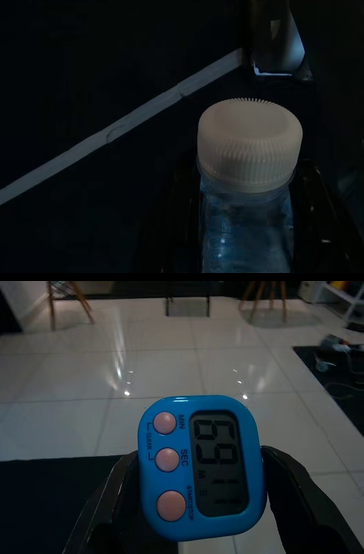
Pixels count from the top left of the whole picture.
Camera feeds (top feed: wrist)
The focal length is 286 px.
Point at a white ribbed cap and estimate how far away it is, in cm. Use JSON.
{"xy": [250, 144], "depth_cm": 6.6}
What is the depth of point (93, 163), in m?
0.528
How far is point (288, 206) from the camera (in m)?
0.078
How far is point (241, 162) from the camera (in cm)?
6.7
